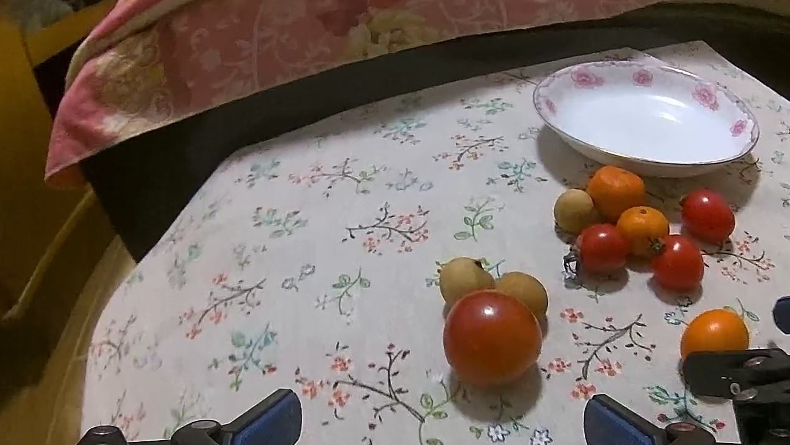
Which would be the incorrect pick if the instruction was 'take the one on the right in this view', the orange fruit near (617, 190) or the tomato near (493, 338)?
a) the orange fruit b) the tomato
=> b) the tomato
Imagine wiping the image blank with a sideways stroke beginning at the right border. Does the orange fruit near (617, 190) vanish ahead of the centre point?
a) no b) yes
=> b) yes
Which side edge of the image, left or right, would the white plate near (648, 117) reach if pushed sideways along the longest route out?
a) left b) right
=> a) left
